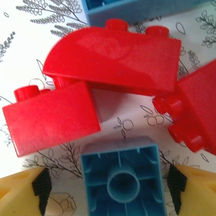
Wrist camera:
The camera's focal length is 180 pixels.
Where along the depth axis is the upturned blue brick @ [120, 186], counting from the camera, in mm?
79 millimeters.
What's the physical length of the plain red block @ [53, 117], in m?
0.031 meters.
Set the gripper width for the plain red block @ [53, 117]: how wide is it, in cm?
1.9 centimeters.
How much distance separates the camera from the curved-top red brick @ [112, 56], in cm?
6.2 centimeters.
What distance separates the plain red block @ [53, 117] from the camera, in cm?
6.3 centimeters.
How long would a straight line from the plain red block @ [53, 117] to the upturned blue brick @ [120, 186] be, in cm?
4.3 centimeters.
